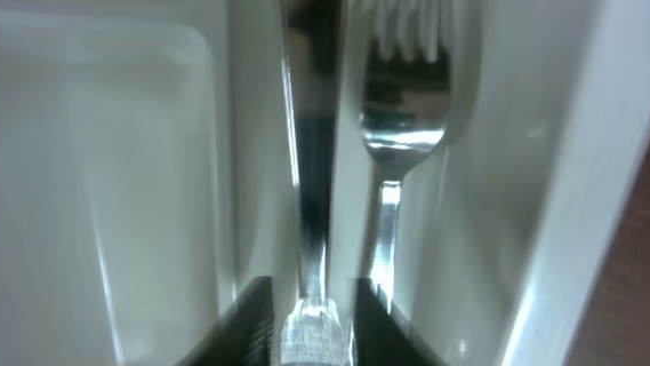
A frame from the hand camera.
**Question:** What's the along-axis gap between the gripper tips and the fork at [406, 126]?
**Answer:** Around 4.1 centimeters to go.

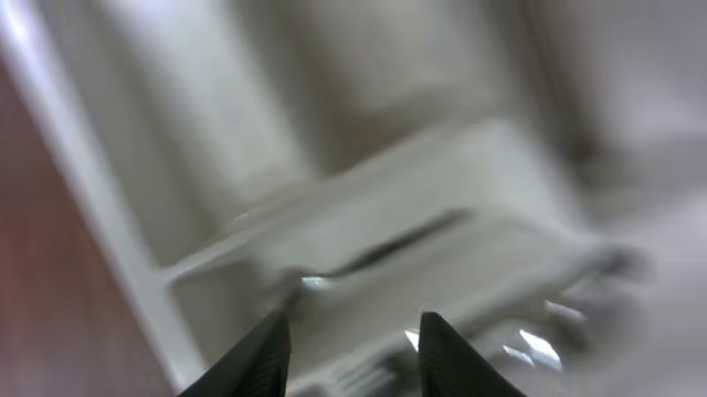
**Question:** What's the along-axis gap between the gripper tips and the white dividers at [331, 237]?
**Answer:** Around 12.5 centimeters to go.

